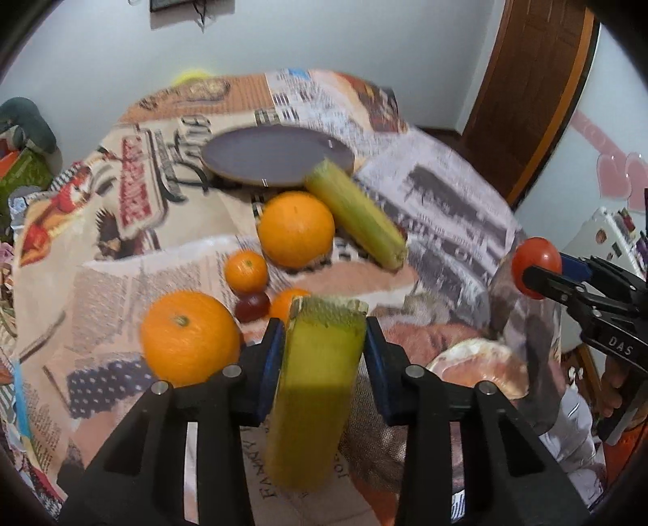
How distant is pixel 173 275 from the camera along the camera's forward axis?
0.183m

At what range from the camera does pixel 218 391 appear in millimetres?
62

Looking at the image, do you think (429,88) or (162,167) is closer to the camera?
(162,167)

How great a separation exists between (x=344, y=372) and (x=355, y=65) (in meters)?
1.603

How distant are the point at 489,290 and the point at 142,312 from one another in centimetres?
33.4

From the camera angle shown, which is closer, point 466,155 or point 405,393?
point 405,393

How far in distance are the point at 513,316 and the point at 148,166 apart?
500mm

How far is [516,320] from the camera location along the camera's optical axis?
0.710 ft

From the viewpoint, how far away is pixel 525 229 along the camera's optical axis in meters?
1.021

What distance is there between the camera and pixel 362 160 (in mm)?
316

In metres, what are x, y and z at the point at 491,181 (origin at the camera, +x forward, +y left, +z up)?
(1.522, -1.269, 0.606)

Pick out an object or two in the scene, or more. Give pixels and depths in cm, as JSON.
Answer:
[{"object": "plate", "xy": [259, 154], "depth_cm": 29.9}, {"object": "green-yellow stalk", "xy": [320, 389], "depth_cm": 9.2}, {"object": "dark red fruit", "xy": [253, 306], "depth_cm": 17.1}, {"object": "large orange", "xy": [297, 230], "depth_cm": 18.5}]

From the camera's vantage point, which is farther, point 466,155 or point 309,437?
point 466,155

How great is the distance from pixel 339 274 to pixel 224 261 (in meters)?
0.097

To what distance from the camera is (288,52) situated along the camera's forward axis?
953 mm

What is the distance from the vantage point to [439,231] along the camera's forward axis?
266 mm

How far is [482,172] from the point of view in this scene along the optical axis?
1579mm

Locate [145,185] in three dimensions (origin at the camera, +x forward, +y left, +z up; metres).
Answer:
(0.234, 0.217, 0.092)
